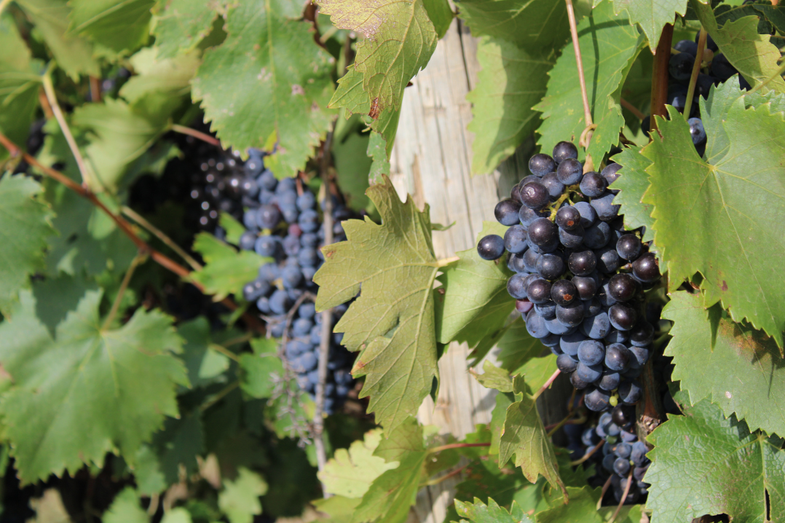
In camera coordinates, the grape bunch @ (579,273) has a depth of 345 mm.
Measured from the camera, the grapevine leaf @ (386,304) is 377 mm away.
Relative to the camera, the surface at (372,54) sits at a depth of 334 mm.
